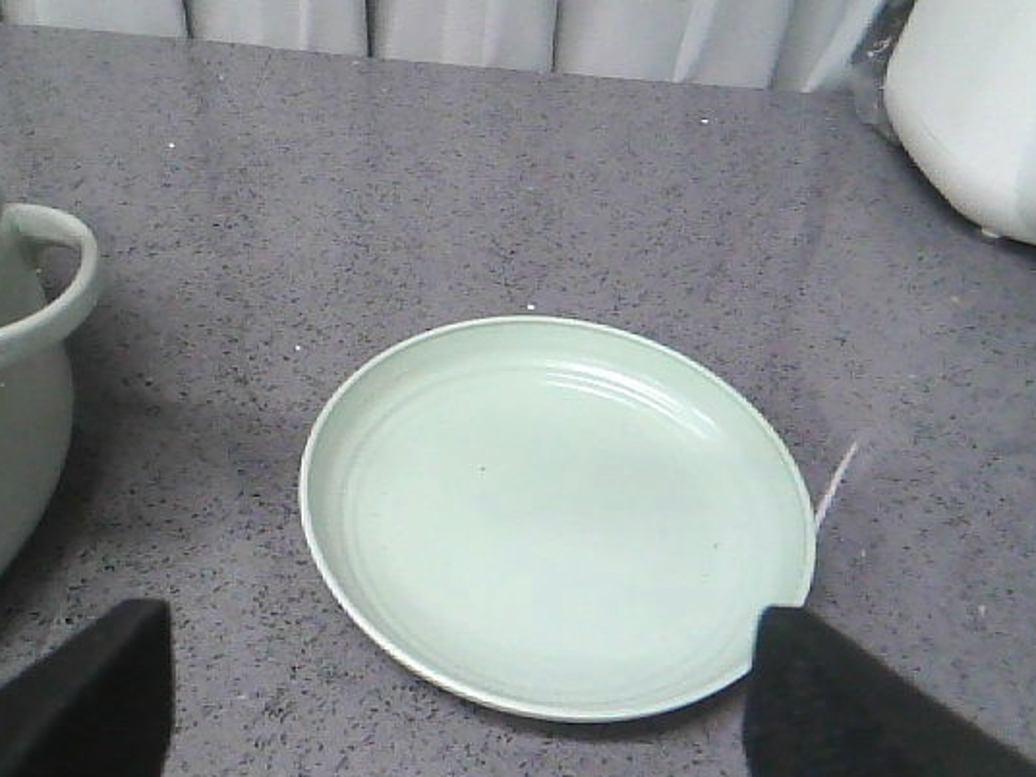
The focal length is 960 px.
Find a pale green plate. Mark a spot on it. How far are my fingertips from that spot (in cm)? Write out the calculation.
Where the fingertips would meet: pixel (471, 673), depth ≈ 12.0 cm
Pale green plate: pixel (553, 513), depth ≈ 39.5 cm
Forward = object depth − fingertip depth = 39.5 − 12.0 = 27.5 cm
Right of the fingertips ≈ 3.4 cm
Down from the fingertips ≈ 0.3 cm
Total distance = √(forward² + right² + down²) = √(27.5² + 3.4² + 0.3²) = 27.7 cm
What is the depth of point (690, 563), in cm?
37.9
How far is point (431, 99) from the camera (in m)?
0.64
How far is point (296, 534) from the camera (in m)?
0.39
